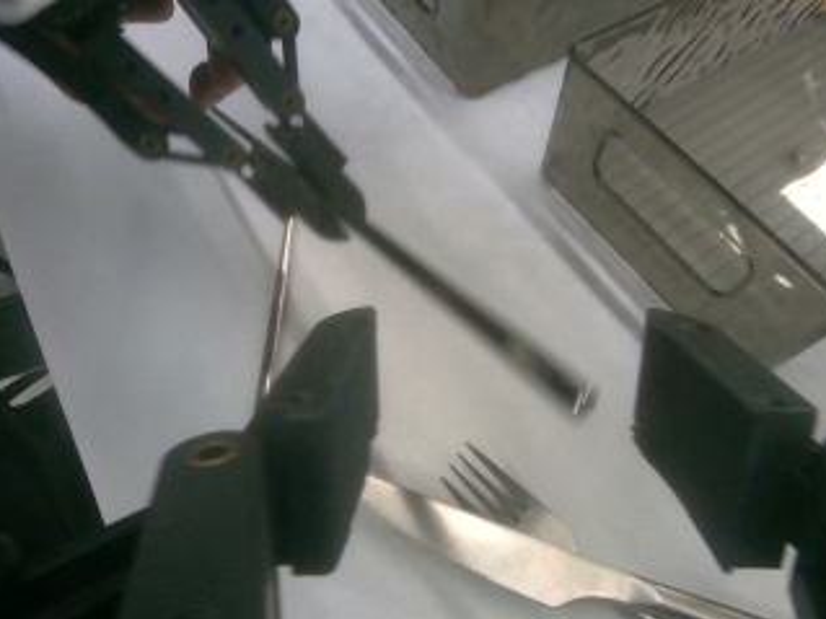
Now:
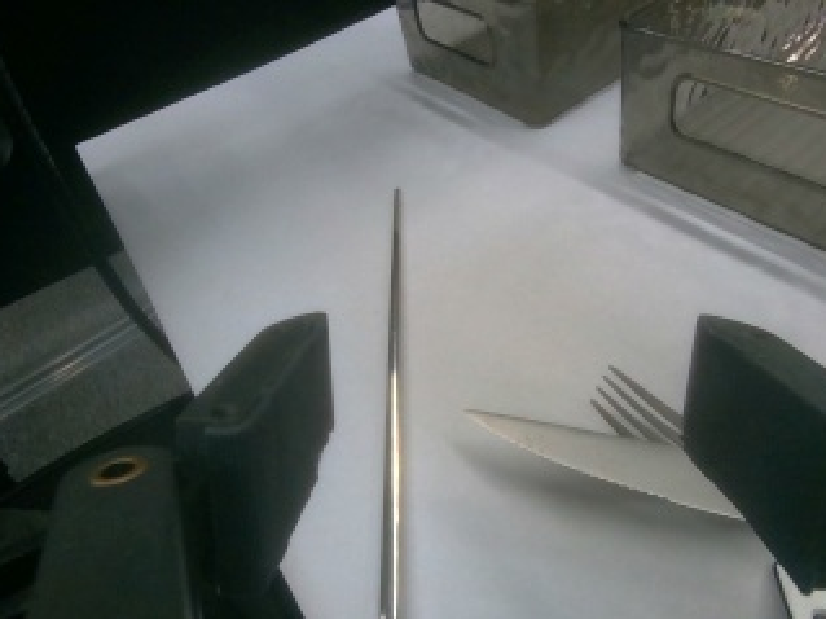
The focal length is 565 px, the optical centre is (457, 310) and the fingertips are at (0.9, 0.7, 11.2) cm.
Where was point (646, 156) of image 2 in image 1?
[564, 174]
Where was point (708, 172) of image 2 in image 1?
[615, 222]
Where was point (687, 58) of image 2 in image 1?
[621, 119]
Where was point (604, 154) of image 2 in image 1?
[527, 154]
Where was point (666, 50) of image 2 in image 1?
[605, 100]
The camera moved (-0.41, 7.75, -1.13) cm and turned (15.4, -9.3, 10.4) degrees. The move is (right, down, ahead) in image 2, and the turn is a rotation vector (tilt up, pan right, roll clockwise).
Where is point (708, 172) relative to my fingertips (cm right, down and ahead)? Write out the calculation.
In image 1: (615, 222)
Lens distortion: small
Without the rotation = (615, 222) rotated by (-15.4, 9.3, -10.4) degrees = (711, 337)
Parallax in y = 337 − 172 = 165 px
Pixels from centre = 337 − 310 = 27 px
Depth = (focal length × move down − pixels from centre × move ahead) / parallax = (565 × 7.75 − 27 × (-1.13)) / 165 = (4378.75 − (-30.51)) / 165 = 4409.26 / 165 = 26.7 cm
Right of the camera = (x − centre x) × depth / focal length = (708 − 457) × 26.7 / 565 = 11.9 cm
Down from the camera = (y − centre y) × depth / focal length = (172 − 310) × 26.7 / 565 = -6.5 cm
Offset = (right, down, depth) − fingertips = (11.9, -6.5, 26.7) − (0.9, 0.7, 11.2) = (11.0, -7.2, 15.5) cm
Would the fingertips close on that exact spot? no
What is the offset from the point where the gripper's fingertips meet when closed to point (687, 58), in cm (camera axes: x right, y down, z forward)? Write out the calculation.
In image 1: (621, 119)
Lens distortion: small
Without the rotation = (621, 119) rotated by (-15.4, 9.3, -10.4) degrees = (688, 237)
Parallax in y = 237 − 58 = 179 px
Pixels from centre = 237 − 310 = -73 px
Depth = (focal length × move down − pixels from centre × move ahead) / parallax = (565 × 7.75 − (-73) × (-1.13)) / 179 = (4378.75 − 82.49) / 179 = 4296.26 / 179 = 24.0 cm
Right of the camera ≈ 9.9 cm
Down from the camera ≈ -10.8 cm
Offset = (right, down, depth) − fingertips = (9.9, -10.8, 24.0) − (0.9, 0.7, 11.2) = (9.0, -11.5, 12.8) cm
Would the fingertips close on that exact spot? no
